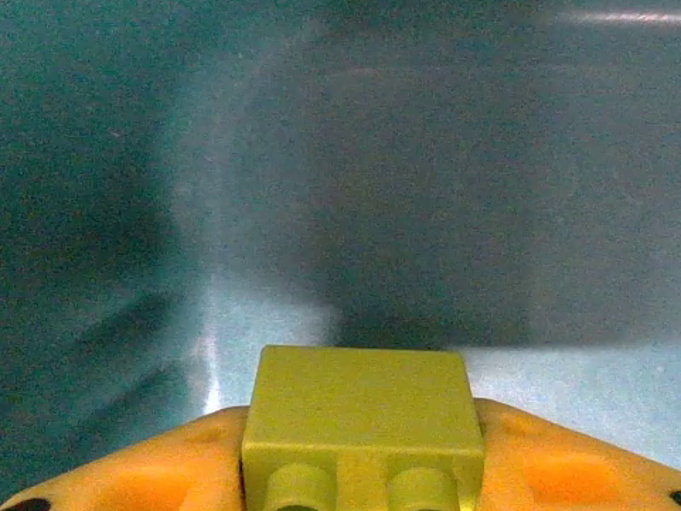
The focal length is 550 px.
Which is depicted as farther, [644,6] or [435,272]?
[435,272]

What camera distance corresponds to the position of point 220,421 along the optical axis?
0.085 meters

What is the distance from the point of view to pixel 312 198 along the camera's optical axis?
0.341ft

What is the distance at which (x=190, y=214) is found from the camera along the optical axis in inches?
4.30

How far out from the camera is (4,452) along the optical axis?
3.82 inches

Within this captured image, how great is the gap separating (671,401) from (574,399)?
17 millimetres

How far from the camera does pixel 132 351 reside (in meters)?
0.110

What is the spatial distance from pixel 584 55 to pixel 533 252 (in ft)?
0.113

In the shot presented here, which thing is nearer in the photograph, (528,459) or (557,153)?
(528,459)

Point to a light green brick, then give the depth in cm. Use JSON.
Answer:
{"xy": [364, 414], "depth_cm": 7.9}

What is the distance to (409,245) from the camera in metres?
0.103

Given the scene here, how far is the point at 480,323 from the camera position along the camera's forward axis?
0.345ft

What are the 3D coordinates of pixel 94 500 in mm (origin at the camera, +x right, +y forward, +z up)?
(-28, 65, -28)

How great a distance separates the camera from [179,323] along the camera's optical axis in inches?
4.52

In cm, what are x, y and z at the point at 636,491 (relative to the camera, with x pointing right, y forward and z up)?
(3.4, 6.4, -2.7)

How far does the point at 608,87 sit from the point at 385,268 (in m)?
0.050

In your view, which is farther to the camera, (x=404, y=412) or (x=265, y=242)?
(x=265, y=242)
